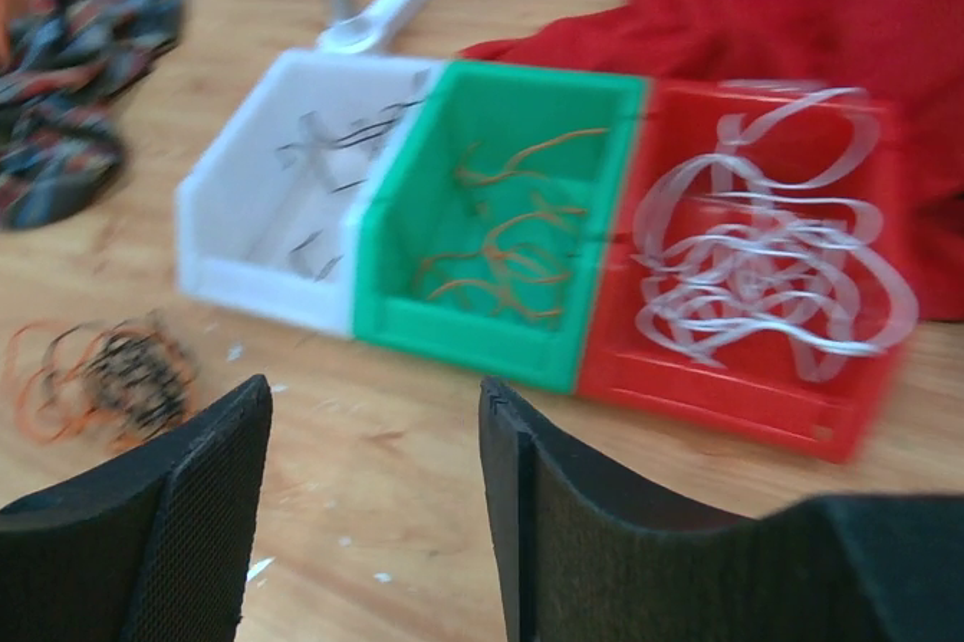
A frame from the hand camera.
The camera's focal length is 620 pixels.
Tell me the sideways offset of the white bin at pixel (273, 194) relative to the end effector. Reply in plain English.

Roughly 8 cm to the left for the white bin at pixel (273, 194).

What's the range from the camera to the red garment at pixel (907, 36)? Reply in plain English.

Roughly 31 cm from the viewpoint.

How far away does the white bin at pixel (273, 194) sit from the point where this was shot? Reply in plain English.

44 cm.

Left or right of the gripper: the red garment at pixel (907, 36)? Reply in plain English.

Hmm, right.

